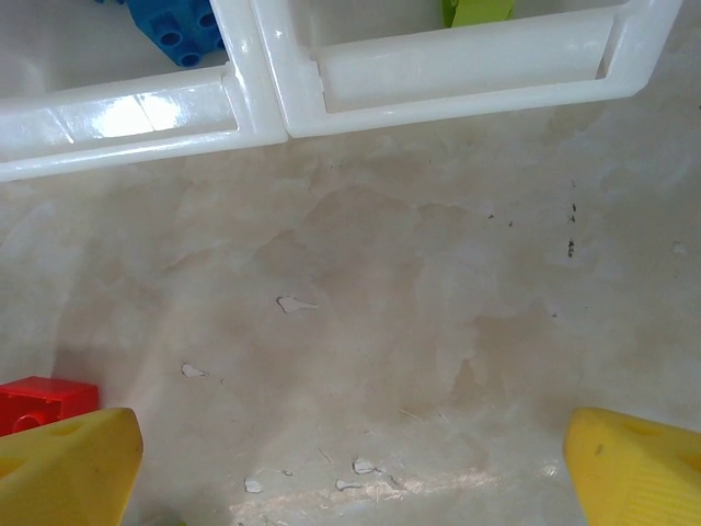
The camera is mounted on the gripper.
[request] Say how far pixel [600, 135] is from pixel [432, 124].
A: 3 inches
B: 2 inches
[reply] A
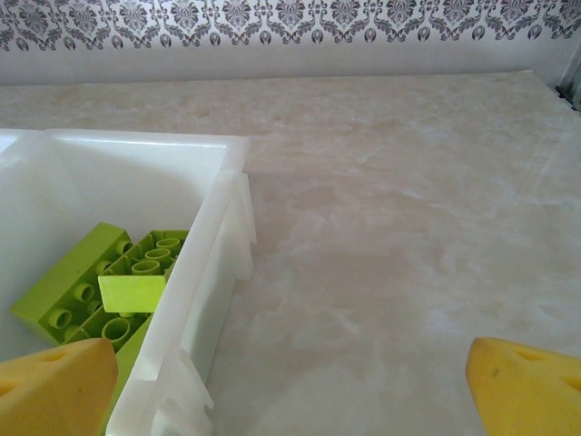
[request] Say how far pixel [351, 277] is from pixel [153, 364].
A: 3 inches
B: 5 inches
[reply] B
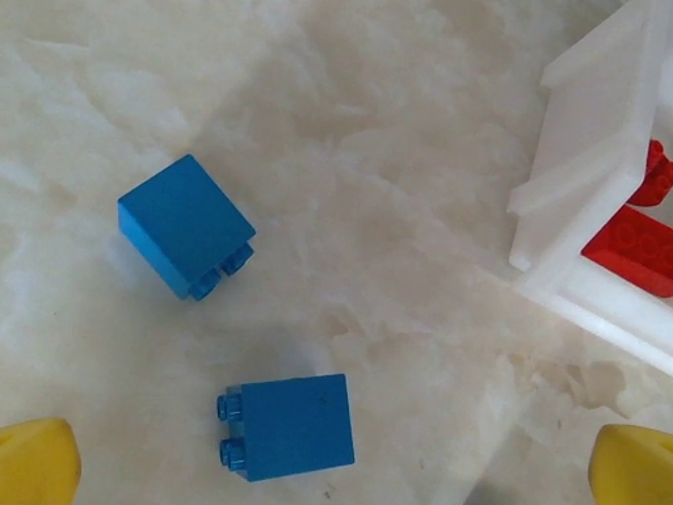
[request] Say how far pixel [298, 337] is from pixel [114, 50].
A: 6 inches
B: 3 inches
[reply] A
